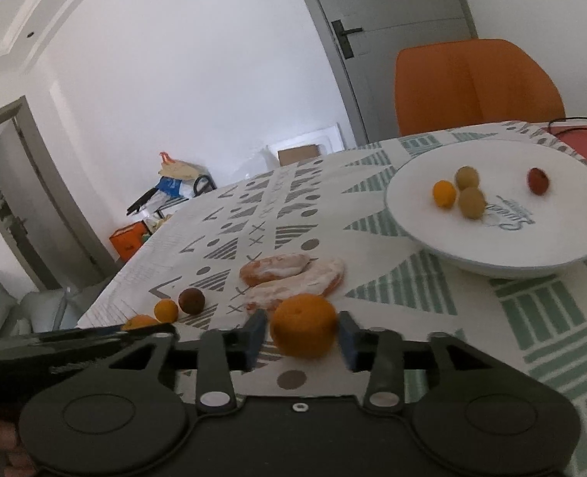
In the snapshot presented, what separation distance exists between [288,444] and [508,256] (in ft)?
0.662

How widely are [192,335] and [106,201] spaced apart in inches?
105.30

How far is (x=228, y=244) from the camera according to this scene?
0.337 metres

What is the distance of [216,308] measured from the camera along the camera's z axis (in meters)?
0.257

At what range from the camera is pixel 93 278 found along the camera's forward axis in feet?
8.261

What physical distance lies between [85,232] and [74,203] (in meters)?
0.315

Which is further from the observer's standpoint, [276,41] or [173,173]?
[173,173]

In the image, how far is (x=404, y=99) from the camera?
0.577 meters

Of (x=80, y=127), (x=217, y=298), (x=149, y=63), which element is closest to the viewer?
(x=217, y=298)

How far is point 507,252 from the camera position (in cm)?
17.1

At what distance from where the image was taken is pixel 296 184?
0.425 m

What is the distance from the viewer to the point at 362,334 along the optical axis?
0.315ft

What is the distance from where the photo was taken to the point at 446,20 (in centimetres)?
107.9

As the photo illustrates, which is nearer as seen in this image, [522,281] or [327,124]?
[522,281]

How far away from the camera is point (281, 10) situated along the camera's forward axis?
49.41 inches

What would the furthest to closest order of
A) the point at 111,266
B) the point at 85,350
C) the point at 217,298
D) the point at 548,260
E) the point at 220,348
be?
the point at 111,266
the point at 217,298
the point at 548,260
the point at 85,350
the point at 220,348

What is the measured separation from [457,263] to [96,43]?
2566 millimetres

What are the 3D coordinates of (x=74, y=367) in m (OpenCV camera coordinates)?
(-0.115, 0.065, 0.106)

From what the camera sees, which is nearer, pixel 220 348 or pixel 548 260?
pixel 220 348

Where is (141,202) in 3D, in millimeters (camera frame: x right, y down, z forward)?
(-1138, -273, 1934)

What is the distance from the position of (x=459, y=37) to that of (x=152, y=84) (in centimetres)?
196.0

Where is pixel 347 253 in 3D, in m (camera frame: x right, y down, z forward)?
(0.047, 0.013, 0.250)

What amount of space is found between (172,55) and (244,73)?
541mm
